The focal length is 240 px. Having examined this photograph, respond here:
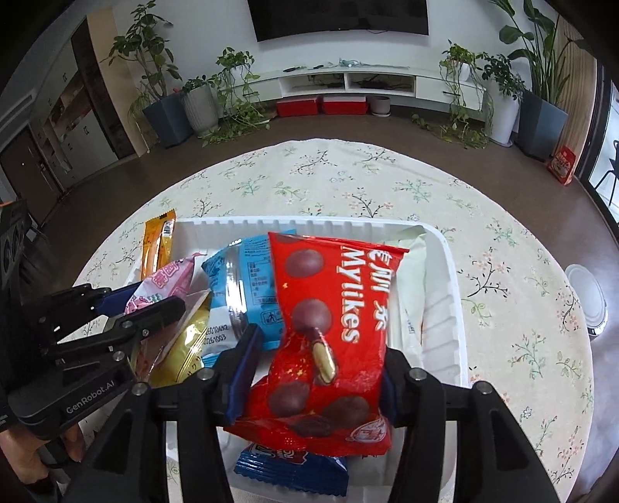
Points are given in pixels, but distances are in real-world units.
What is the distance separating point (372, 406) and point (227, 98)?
6.708 ft

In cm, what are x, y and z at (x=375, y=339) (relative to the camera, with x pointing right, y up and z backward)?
(2.4, -2.6, -8.2)

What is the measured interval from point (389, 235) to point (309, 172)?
0.147 metres

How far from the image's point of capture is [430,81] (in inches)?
41.55

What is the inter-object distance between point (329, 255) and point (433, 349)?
9.4 cm

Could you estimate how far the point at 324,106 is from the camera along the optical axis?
1.539 m

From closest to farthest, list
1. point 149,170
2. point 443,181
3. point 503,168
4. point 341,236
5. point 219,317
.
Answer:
point 219,317 → point 341,236 → point 443,181 → point 503,168 → point 149,170

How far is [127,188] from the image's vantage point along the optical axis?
1.583m

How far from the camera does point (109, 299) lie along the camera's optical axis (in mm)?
127

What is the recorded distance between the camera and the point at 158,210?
289 mm

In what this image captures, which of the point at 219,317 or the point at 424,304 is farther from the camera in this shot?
the point at 424,304

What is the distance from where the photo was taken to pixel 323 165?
275 mm

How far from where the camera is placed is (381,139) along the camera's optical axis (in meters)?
1.256

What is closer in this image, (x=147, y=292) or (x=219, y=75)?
(x=147, y=292)

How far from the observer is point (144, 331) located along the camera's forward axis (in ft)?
0.330

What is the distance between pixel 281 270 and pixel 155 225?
168 mm

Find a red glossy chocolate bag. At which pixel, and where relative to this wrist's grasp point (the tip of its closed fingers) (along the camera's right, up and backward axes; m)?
(333, 325), offset (0.007, 0.016, 0.046)

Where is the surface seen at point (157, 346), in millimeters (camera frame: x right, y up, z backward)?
(-94, -48, -119)
